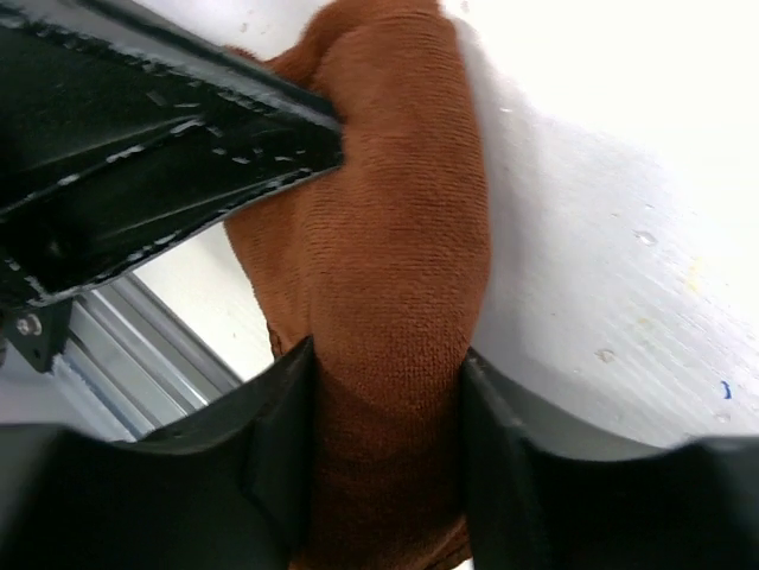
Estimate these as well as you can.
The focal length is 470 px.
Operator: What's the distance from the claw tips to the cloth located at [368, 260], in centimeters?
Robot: 4
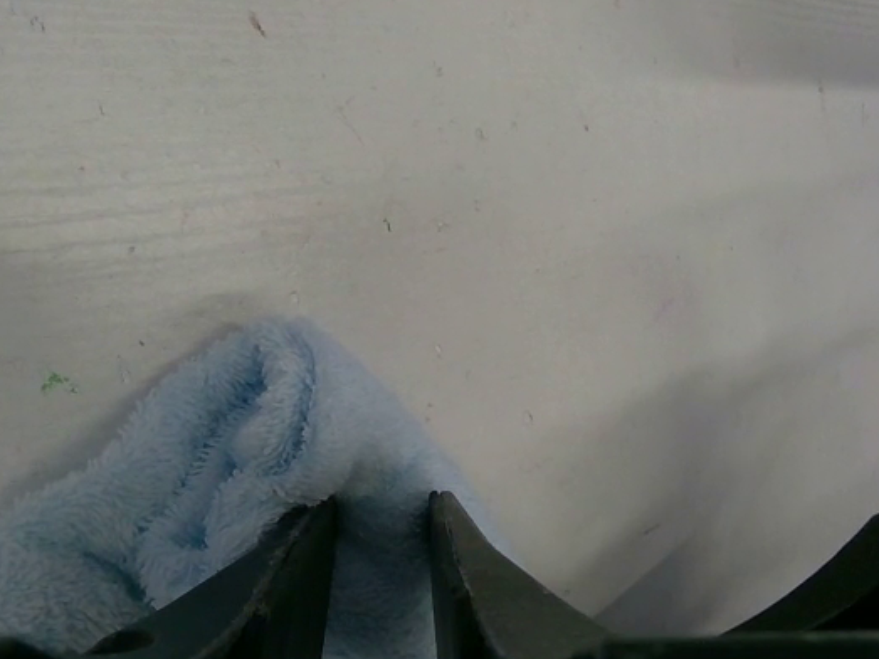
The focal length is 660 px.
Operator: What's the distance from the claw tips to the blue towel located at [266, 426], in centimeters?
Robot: 3
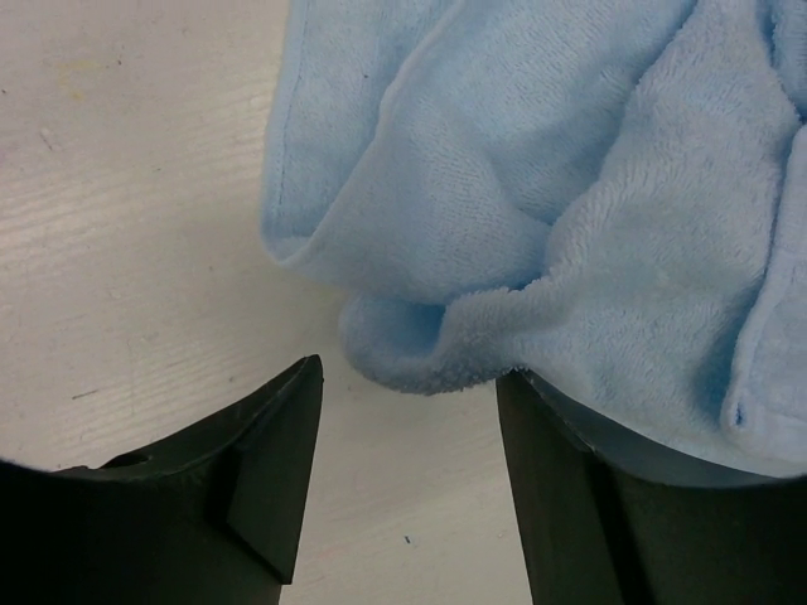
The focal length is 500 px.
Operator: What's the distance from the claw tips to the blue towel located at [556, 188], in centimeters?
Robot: 9
